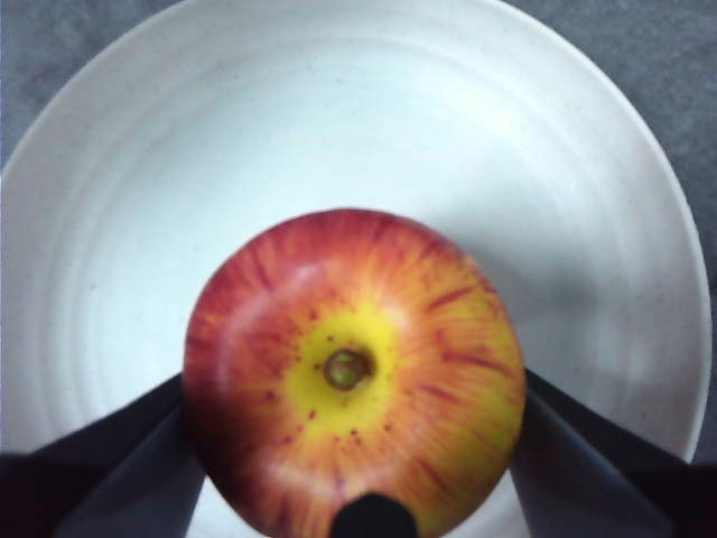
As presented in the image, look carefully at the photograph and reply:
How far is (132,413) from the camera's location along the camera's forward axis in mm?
93

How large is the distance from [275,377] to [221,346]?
1.2 centimetres

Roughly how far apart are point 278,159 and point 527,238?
8.2 cm

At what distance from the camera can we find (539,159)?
15.0cm

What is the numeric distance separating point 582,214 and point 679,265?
28mm

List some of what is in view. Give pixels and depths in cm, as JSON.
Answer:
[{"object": "plate", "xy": [335, 133], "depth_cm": 16.2}, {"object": "apple", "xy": [353, 430], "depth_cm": 8.5}]

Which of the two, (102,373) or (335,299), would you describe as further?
(102,373)

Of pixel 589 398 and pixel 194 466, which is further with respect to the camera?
pixel 589 398

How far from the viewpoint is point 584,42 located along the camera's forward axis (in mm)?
162

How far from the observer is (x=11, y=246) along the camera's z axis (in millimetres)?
154

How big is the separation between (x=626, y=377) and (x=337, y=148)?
4.28 inches

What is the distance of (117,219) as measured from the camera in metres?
0.165

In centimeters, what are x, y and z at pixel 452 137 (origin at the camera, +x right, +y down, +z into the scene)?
(2.6, -4.0, 15.7)

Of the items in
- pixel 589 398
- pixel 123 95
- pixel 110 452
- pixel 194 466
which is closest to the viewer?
pixel 110 452

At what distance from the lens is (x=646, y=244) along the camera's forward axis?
0.137m

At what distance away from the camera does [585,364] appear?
0.144 m

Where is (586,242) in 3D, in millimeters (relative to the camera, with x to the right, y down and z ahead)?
(63, -7, 147)

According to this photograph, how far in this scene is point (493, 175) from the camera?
0.154 metres
